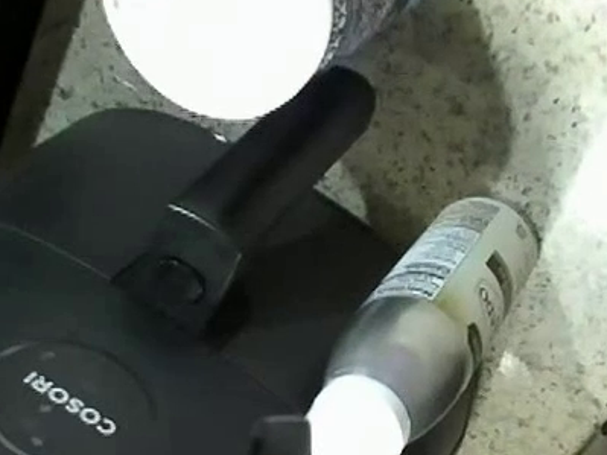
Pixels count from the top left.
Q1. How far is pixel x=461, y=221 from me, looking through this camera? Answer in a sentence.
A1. In this image, the depth of pixel x=461, y=221 is roughly 50.4 centimetres.

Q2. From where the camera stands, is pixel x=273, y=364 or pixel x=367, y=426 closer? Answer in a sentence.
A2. The nearer to the camera, of pixel x=273, y=364 and pixel x=367, y=426, is pixel x=367, y=426.

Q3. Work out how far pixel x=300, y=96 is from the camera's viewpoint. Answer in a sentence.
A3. The estimated depth of pixel x=300, y=96 from the camera is 48.2 centimetres.

